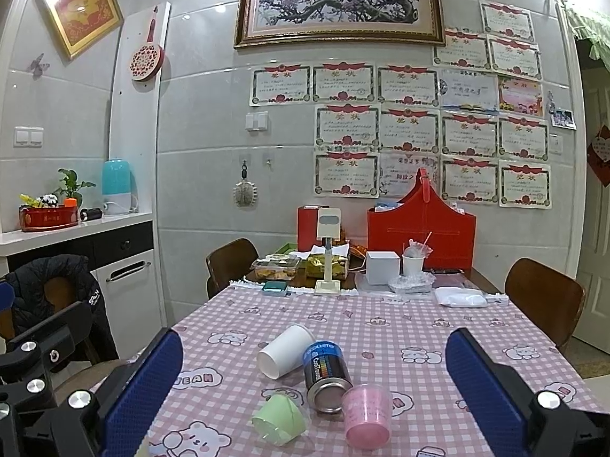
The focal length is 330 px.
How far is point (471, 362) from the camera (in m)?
0.090
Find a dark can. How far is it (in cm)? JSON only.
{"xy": [327, 378], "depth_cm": 41.3}
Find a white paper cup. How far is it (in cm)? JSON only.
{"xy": [284, 348], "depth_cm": 51.5}
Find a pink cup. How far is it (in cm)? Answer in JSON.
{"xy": [366, 415], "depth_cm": 34.8}
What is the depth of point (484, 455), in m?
0.307
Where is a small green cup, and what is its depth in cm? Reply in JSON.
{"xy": [279, 417], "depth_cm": 34.8}
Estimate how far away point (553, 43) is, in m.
1.093
